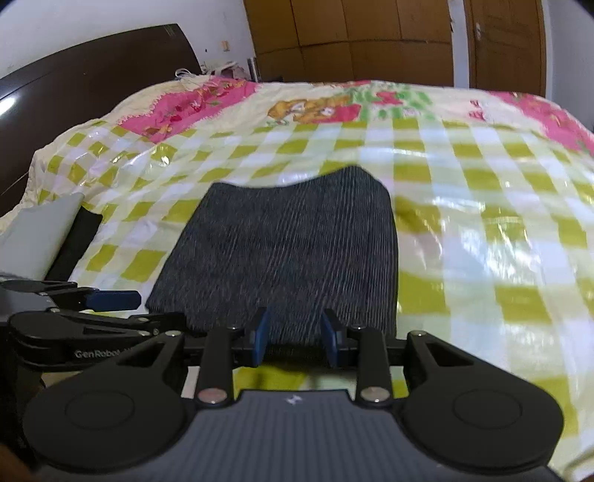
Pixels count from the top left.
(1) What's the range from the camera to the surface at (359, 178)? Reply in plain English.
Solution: Along the camera's viewing axis, the surface at (359, 178) is 31 cm out.
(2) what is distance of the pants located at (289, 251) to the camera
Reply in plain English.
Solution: From the viewpoint of this photo, the pants located at (289, 251) are 26 cm away.
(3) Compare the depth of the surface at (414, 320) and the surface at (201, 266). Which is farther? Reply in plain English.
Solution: Of the surface at (414, 320) and the surface at (201, 266), the one sitting further away is the surface at (201, 266).
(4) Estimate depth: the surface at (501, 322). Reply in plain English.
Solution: The picture puts the surface at (501, 322) at a depth of 19 cm.
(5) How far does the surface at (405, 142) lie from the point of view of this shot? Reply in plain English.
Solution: The z-distance from the camera to the surface at (405, 142) is 46 cm.
